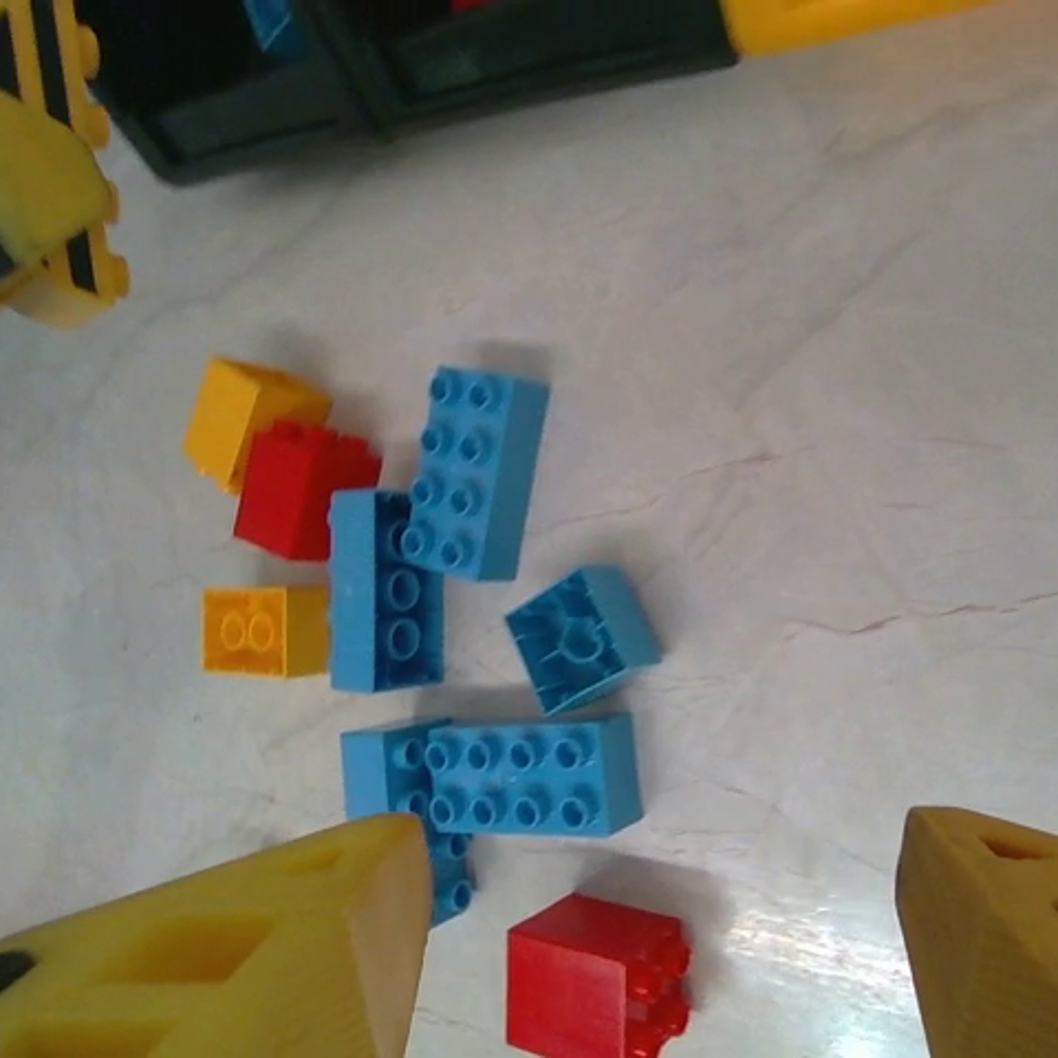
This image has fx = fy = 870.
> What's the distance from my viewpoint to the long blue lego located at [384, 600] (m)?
0.28
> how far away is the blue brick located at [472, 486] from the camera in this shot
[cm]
26
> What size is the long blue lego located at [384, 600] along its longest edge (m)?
0.06
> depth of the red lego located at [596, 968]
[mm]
223
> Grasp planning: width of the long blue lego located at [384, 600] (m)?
0.04
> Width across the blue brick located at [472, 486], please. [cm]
4
